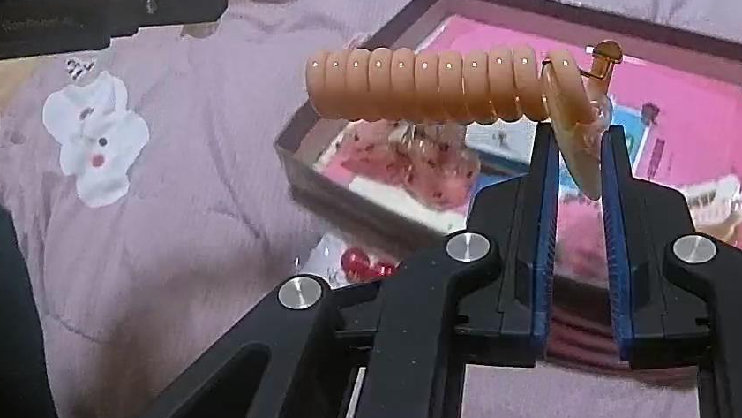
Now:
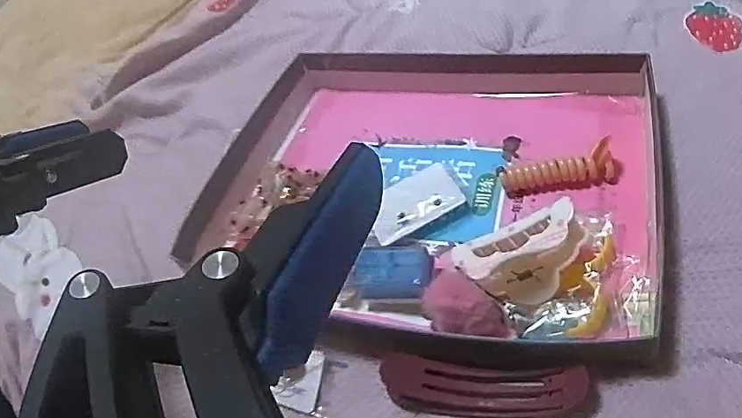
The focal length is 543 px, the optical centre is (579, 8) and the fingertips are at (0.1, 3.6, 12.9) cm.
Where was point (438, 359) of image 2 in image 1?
[559, 304]
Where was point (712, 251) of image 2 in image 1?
out of view
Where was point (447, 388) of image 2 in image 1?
[560, 336]
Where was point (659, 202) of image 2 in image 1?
out of view
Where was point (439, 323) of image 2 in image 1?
[573, 265]
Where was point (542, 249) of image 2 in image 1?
[706, 222]
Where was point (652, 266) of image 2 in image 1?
out of view
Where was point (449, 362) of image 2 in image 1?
[567, 309]
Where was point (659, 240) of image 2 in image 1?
out of view
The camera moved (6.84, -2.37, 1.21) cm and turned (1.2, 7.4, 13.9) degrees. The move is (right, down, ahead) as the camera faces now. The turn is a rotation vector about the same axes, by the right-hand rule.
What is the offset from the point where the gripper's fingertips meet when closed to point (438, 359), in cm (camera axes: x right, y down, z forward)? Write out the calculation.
Same point in image 1: (559, 304)
Lens distortion: too large to triangulate
Estimated depth ~ 23.3 cm
Right of the camera ~ -7.3 cm
Down from the camera ~ 18.3 cm
Offset = (right, down, depth) - fingertips = (-7.3, 18.3, 23.3) - (0.1, 3.6, 12.9) = (-7.4, 14.7, 10.4) cm
Between the fingers? no
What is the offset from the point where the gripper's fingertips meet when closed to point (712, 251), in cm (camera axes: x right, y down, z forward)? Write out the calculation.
Same point in image 1: out of view, so can't triangulate
Estimated depth ~ 29.1 cm
Right of the camera ~ 7.9 cm
Down from the camera ~ 14.3 cm
Offset = (right, down, depth) - fingertips = (7.9, 14.3, 29.1) - (0.1, 3.6, 12.9) = (7.8, 10.7, 16.2) cm
Between the fingers? no
